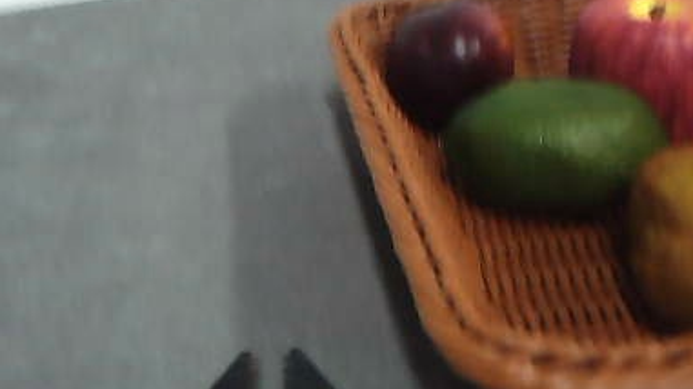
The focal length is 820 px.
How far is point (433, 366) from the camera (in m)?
0.29
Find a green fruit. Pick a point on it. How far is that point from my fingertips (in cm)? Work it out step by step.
Where the fingertips would meet: pixel (278, 375), depth ≈ 12.3 cm
Green fruit: pixel (555, 142), depth ≈ 31.2 cm
Ahead = object depth − fingertip depth = 31.2 − 12.3 = 18.9 cm
Right of the fingertips ≈ 10.6 cm
Down from the fingertips ≈ -4.3 cm
Distance = √(ahead² + right² + down²) = √(18.9² + 10.6² + (-4.3)²) = 22.1 cm
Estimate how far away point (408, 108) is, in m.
0.41
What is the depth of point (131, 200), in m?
0.41
